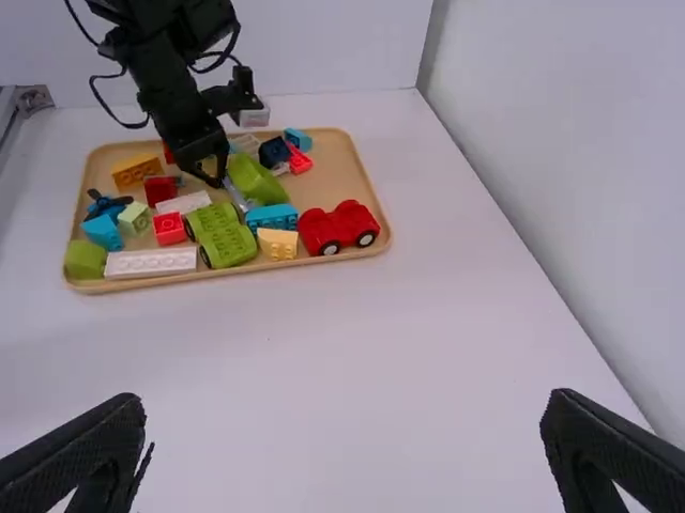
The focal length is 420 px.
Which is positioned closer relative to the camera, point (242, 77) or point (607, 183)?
point (607, 183)

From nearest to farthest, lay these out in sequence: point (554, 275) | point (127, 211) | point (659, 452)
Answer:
point (659, 452)
point (127, 211)
point (554, 275)

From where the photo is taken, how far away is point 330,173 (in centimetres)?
61.0

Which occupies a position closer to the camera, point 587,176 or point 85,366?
point 85,366

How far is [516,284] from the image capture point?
51.2 centimetres

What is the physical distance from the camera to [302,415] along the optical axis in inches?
15.25

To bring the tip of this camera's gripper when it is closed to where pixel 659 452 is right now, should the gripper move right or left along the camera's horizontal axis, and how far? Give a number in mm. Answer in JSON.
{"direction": "right", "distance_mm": 47}

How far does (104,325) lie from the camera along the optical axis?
16.88 inches

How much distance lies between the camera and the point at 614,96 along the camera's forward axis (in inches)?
16.93

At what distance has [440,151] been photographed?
26.77 inches

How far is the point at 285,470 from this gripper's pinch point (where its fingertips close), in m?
0.302

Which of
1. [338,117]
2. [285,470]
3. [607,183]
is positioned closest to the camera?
[285,470]

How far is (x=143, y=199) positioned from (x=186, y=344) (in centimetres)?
22.8

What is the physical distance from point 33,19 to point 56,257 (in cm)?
35.6

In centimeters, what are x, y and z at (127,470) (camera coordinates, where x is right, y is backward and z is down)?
(-4.6, -8.8, 4.4)

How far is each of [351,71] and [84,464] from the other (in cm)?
77.7

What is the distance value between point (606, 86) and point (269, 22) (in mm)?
487

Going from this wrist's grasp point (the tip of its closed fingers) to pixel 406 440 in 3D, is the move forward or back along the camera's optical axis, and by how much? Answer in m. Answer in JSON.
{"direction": "forward", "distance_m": 0.285}

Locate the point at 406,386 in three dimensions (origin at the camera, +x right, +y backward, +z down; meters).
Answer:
(0.062, -0.415, 0.124)

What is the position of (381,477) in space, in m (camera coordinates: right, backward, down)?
(0.032, -0.358, 0.185)

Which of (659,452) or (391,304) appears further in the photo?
(391,304)

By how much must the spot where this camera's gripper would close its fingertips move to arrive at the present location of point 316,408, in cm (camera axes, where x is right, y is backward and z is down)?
(-2.7, -29.7, 10.3)

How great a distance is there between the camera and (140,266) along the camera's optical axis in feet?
1.506

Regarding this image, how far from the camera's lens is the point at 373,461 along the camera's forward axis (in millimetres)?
366

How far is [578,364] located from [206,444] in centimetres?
38.4

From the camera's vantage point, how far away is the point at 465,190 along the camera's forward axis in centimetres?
62.0

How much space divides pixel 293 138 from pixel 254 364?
0.351 meters
